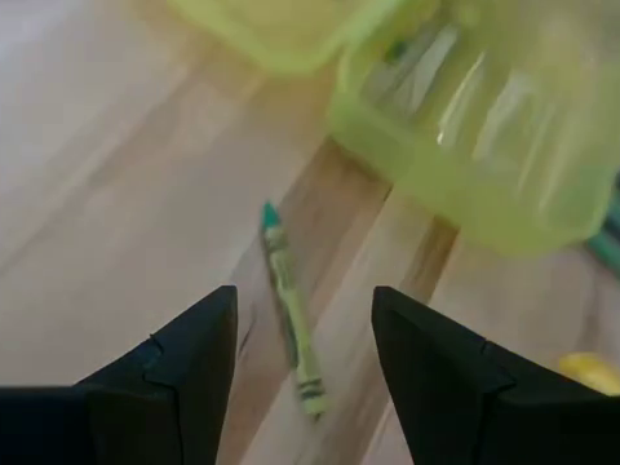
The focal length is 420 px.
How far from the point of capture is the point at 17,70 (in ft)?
0.537

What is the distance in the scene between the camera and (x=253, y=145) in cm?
19.7

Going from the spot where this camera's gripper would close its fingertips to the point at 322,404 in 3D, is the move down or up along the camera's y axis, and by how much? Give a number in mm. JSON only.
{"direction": "down", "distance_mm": 50}

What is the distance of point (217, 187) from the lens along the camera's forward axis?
0.183 meters

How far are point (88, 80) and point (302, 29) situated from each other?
0.119 metres

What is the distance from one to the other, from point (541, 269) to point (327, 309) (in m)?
0.136

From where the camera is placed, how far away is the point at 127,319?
151mm

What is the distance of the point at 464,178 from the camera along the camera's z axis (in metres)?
0.199

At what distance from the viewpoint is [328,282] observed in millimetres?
189

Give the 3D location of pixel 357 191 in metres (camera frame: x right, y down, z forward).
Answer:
(0.023, -0.020, 0.212)

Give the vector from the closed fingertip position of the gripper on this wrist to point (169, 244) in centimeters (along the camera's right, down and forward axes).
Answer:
(-5.7, -1.5, 5.6)

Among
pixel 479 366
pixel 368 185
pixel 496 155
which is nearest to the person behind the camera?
pixel 479 366

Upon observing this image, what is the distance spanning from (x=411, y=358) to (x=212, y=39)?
0.611ft

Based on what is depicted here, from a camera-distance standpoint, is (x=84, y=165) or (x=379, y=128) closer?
(x=84, y=165)

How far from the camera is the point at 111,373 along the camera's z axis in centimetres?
6.1

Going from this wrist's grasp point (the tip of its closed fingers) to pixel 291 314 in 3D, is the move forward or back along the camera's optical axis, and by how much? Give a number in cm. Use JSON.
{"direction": "forward", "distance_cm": 6.7}

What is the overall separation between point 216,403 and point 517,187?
231 mm

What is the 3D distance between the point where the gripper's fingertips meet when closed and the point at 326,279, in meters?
0.080

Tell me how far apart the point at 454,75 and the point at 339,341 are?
18.6 cm

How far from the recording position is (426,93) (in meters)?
0.254

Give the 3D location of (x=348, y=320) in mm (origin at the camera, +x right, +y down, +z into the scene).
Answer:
(16, 39, 187)

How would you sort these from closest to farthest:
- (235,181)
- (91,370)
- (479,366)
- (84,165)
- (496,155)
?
(479,366) < (91,370) < (84,165) < (235,181) < (496,155)

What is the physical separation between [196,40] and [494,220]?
170 millimetres

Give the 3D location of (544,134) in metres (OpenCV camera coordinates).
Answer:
(0.151, -0.063, 0.284)

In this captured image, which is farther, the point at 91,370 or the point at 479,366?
the point at 91,370

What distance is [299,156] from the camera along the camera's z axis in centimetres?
20.5

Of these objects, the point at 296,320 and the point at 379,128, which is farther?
the point at 379,128
